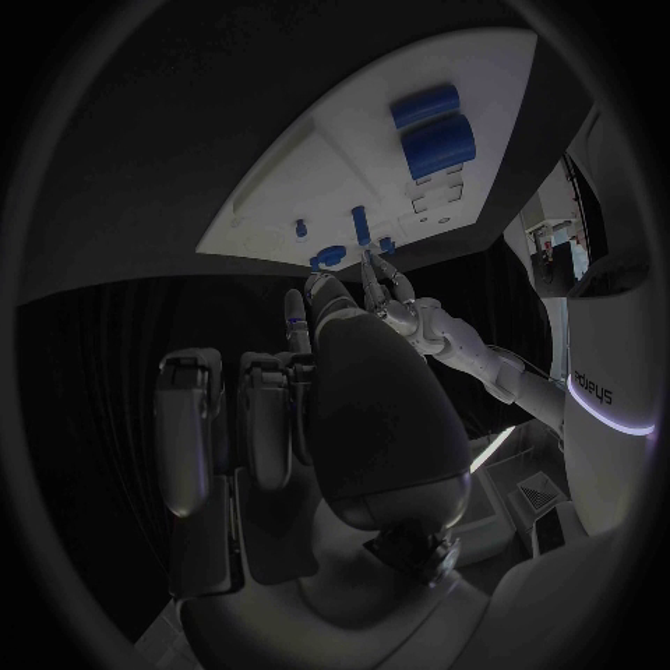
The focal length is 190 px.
> What's the z-distance of the board near <351, 159> from the camera in m? Leave out the unit.
0.155
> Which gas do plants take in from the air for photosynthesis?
Carbon dioxide
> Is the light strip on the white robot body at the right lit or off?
The light strip is lit.
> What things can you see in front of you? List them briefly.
White tabletop, blue parts, robot arm and hand, dark curtain
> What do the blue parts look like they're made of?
They look like they're made of plastic.
